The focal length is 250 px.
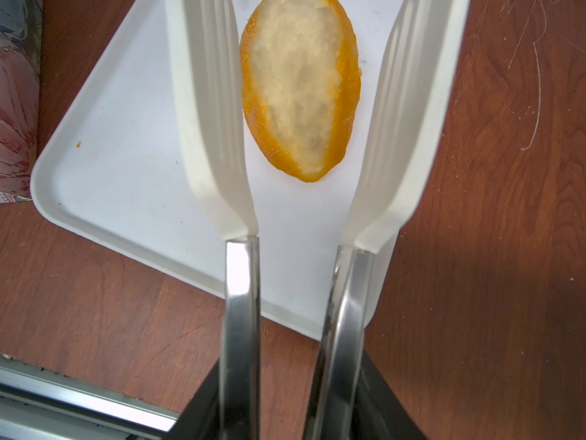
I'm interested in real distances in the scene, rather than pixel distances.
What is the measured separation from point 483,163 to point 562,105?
0.358 ft

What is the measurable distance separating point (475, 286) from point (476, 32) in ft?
0.763

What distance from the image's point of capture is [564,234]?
216mm

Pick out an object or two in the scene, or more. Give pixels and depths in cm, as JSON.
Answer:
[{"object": "oval loaf", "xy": [299, 87], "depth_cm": 15.1}, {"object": "white tray", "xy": [115, 151], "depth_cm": 19.3}]

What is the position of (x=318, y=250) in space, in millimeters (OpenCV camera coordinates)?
(20, 22, 194)

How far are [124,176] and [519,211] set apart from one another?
1.089 ft

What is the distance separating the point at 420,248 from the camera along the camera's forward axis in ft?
0.668

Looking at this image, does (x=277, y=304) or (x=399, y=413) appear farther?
(x=277, y=304)

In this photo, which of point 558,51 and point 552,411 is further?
point 558,51

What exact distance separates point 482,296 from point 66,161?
34.3 cm

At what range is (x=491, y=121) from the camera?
229 mm

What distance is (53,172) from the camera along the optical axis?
186 millimetres

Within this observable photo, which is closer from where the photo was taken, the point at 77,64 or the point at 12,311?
the point at 12,311

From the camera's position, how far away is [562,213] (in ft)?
0.719

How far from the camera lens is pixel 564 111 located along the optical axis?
0.237m

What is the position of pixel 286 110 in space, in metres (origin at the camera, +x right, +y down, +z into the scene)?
(-0.004, -0.062, 0.150)

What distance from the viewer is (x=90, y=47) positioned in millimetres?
208

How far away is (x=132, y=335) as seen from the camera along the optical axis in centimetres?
17.7
